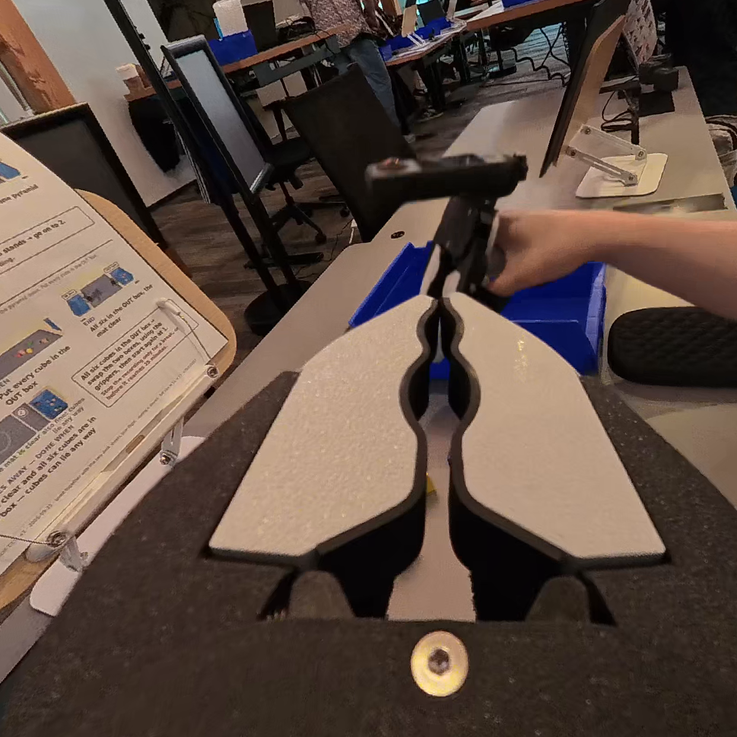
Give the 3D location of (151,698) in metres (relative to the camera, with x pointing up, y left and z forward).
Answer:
(-0.031, 0.020, 0.054)

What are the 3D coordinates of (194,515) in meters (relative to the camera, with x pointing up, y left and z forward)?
(-0.020, 0.023, 0.075)

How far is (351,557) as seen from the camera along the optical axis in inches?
2.75

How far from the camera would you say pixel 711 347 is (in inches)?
18.44

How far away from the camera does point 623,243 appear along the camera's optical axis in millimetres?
364

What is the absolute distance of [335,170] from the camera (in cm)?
134.1

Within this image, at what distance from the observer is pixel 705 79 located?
1589 millimetres

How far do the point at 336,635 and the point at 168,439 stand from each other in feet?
2.03

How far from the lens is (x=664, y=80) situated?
1271 millimetres

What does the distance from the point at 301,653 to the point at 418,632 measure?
0.041ft

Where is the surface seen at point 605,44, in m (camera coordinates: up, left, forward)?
(0.605, -0.442, 0.776)

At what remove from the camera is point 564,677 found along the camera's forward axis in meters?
0.05

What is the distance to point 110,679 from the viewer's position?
0.06 m

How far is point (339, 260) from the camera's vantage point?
102.6 centimetres
